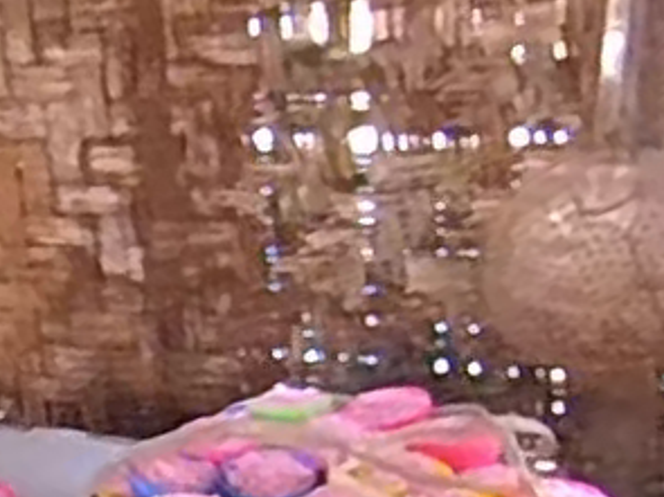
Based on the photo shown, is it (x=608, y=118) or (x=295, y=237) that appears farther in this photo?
(x=295, y=237)

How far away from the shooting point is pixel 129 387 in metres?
1.32

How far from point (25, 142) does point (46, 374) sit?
0.25 meters

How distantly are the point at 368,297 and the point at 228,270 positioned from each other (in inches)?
5.21

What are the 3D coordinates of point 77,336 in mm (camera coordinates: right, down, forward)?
(-255, 87, 1317)

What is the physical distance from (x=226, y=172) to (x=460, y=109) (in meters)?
0.21

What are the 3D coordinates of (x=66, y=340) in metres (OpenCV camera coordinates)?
(-0.268, 0.092, 1.323)

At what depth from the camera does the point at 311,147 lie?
3.876ft

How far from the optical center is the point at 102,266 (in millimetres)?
1283

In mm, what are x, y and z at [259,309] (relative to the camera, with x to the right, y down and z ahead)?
(-69, 57, 1261)

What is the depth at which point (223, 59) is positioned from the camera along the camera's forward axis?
117.9 cm

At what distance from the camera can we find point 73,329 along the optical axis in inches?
51.77

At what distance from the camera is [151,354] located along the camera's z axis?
1.31 m

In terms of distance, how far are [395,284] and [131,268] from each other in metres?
0.26

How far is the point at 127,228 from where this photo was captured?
126.3 centimetres

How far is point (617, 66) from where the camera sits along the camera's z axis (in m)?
0.93

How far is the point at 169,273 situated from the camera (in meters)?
1.27

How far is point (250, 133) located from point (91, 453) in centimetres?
32.4

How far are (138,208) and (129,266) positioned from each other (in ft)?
0.21
